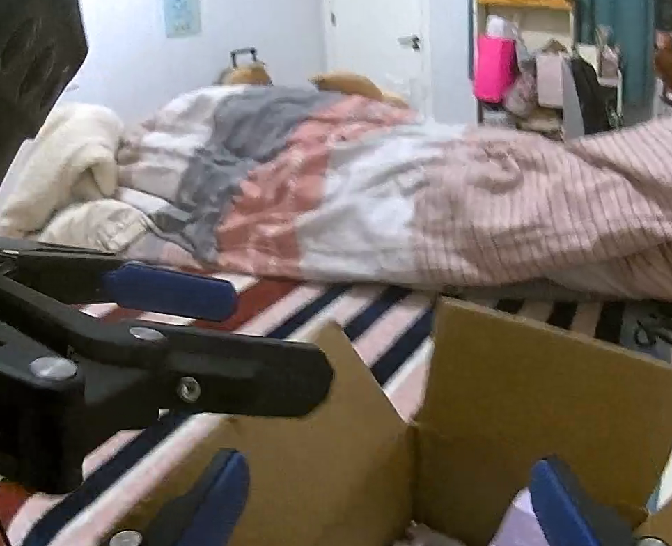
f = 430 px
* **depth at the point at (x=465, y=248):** 0.476 metres
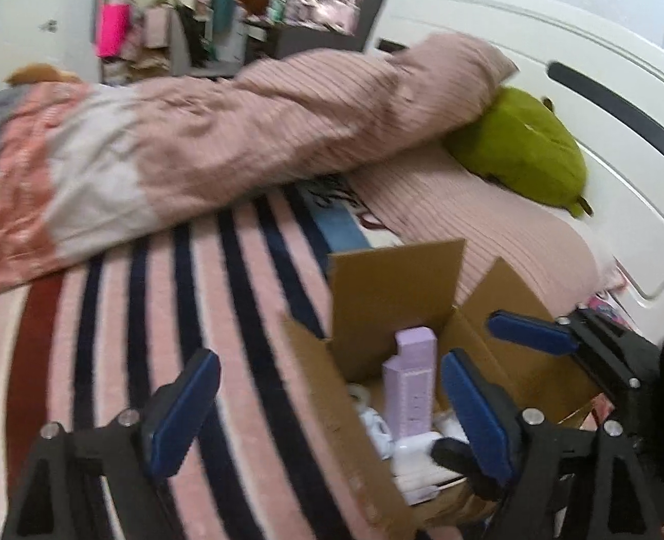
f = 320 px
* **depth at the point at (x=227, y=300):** 0.374 metres
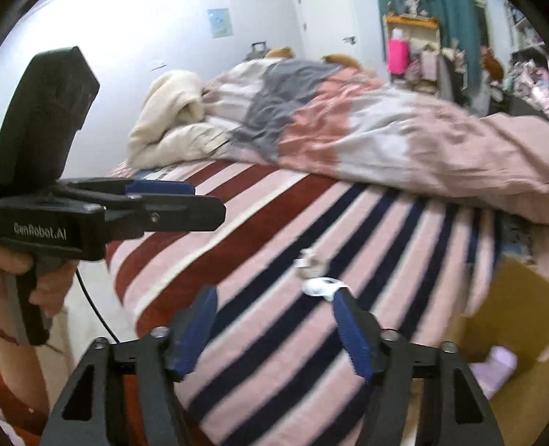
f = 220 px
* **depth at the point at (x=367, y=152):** 0.418 metres
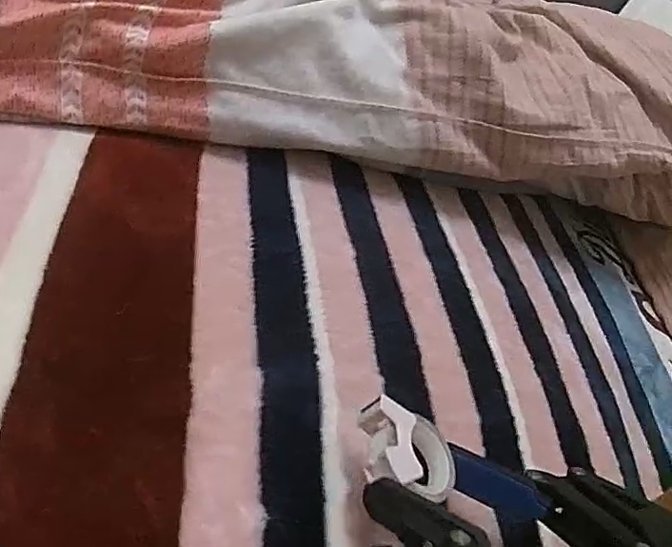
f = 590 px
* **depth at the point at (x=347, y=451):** 0.261 metres
